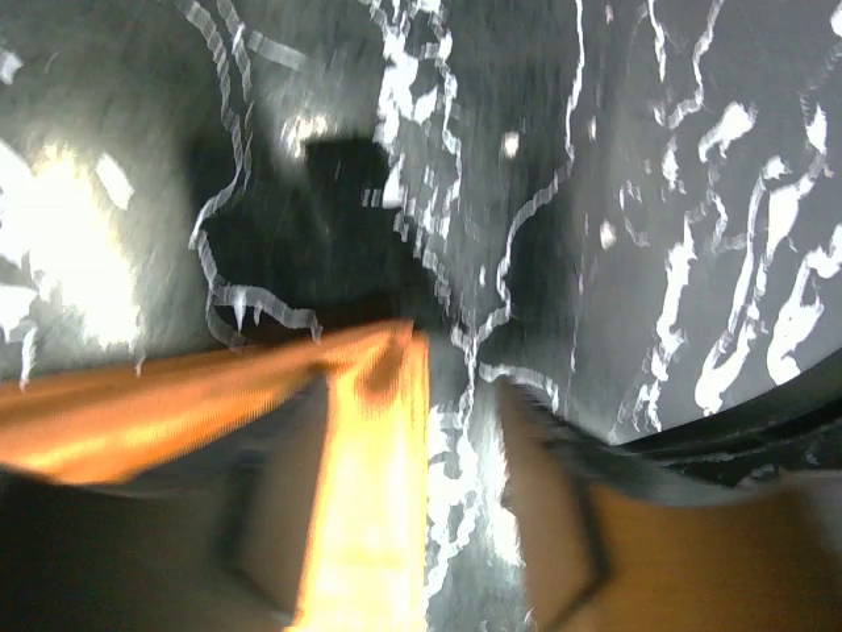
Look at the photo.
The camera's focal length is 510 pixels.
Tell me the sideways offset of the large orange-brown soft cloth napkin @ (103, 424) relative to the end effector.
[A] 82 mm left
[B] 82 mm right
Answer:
A
